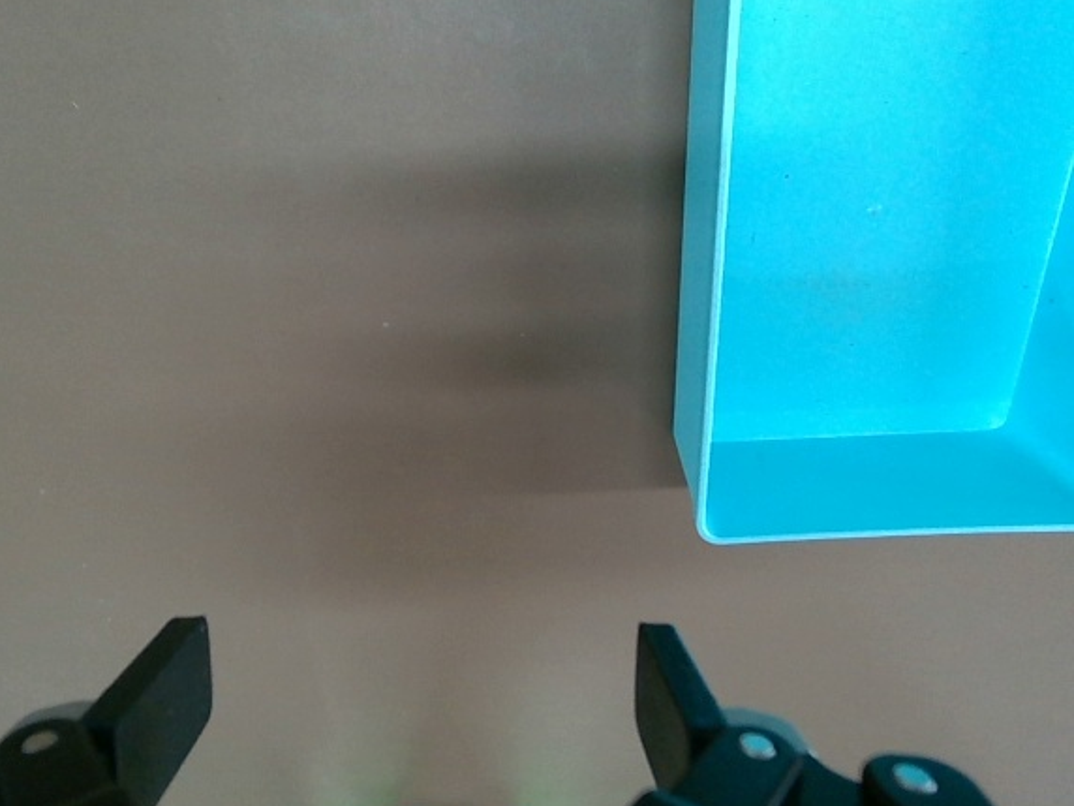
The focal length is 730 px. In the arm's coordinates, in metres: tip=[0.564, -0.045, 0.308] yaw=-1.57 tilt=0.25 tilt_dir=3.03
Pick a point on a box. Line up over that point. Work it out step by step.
Box: pixel (868, 186)
Spot straight below the gripper: (468, 297)
Gap right in the image ≈ 0.234 m
Gap up in the image ≈ 0.066 m
Image right, in the arm's axes = (cos(yaw), sin(yaw)) = (cos(-1.57), sin(-1.57)) = (0.001, -1.000)
Image up, in the arm's axes = (-sin(yaw), cos(yaw)) = (1.000, 0.001)
Move = gap right × image right + gap up × image up = 0.234 × (0.001, -1.000) + 0.066 × (1.000, 0.001) = (0.066, -0.234) m
New position = tip + move = (0.564, -0.045) + (0.066, -0.234) = (0.630, -0.279) m
Distance to move = √(0.066² + (-0.234)²) = 0.243 m
Lined up to begin with (within 0.02 m)? 0.243 ≥ 0.02, so no
